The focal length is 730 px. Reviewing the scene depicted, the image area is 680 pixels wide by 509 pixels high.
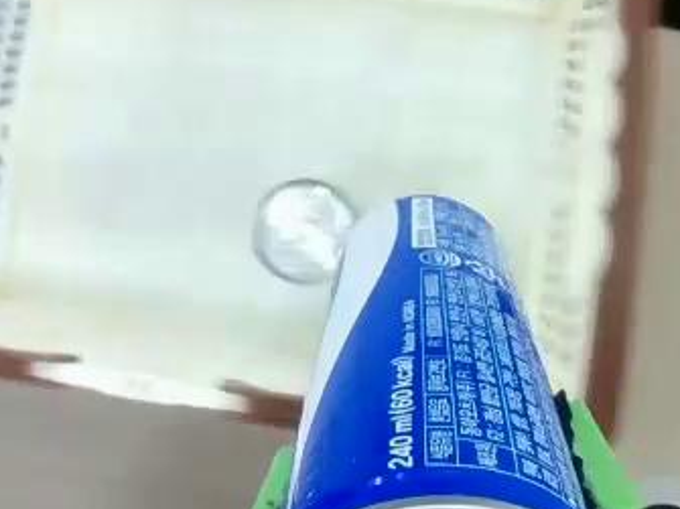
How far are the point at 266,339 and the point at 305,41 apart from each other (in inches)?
7.96

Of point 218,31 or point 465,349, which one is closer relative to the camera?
point 465,349

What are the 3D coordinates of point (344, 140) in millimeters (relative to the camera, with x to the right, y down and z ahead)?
(2, -75, 481)

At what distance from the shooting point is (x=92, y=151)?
498 millimetres

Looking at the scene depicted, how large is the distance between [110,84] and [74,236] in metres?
0.110

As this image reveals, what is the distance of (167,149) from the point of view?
49.2 cm

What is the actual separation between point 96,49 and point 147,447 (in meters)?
0.284

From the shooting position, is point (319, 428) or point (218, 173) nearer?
point (319, 428)

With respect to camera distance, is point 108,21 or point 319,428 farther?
point 108,21

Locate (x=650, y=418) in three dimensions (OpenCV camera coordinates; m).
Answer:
(0.209, 0.110, 0.454)

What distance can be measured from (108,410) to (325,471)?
42.2cm

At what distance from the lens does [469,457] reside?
10.1 centimetres

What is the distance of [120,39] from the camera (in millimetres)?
497

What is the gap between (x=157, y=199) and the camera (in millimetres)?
492

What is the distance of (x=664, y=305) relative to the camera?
1.497 ft

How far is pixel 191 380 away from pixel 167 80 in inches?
10.51

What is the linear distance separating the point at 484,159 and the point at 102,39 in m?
0.284

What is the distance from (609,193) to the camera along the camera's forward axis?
0.272m

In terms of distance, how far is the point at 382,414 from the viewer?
11.4 cm

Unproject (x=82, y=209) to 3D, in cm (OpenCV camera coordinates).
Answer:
(-18.2, -3.3, 49.7)

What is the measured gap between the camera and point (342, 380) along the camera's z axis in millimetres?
133
